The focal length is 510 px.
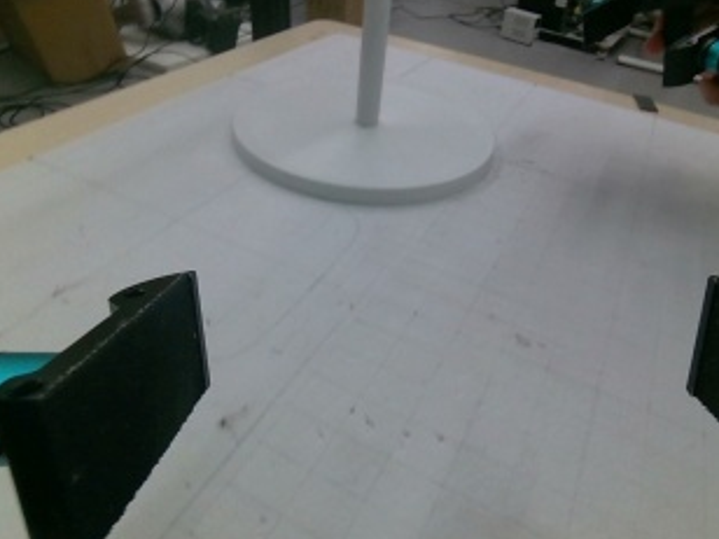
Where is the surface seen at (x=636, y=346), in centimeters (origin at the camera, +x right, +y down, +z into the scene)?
(14.5, 4.1, 25.6)

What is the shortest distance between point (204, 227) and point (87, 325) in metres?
0.088

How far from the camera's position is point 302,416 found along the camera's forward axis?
215 millimetres

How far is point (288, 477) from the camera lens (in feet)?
0.638

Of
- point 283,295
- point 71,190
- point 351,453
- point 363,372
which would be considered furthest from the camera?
point 71,190

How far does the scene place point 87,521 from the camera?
0.063 meters

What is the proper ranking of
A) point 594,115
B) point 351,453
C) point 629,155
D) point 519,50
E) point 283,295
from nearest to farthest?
point 351,453, point 283,295, point 629,155, point 594,115, point 519,50

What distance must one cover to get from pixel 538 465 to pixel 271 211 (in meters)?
0.215

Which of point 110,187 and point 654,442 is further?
point 110,187

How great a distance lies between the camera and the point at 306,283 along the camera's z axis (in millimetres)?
278

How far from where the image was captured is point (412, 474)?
197 mm

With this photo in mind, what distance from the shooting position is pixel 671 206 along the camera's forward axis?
36.7 centimetres

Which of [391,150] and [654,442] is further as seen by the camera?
[391,150]

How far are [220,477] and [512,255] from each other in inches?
8.09

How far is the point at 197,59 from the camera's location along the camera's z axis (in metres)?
2.069

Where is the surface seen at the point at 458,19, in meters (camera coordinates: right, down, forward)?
(0.592, -1.485, 2.957)

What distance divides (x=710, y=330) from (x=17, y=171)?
390mm

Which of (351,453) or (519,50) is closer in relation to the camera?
(351,453)

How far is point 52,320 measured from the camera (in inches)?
9.77

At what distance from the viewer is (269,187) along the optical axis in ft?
1.144

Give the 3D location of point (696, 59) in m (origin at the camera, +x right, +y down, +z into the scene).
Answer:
(0.190, -0.118, 0.269)

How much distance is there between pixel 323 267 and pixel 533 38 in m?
2.905

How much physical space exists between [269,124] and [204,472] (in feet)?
0.897
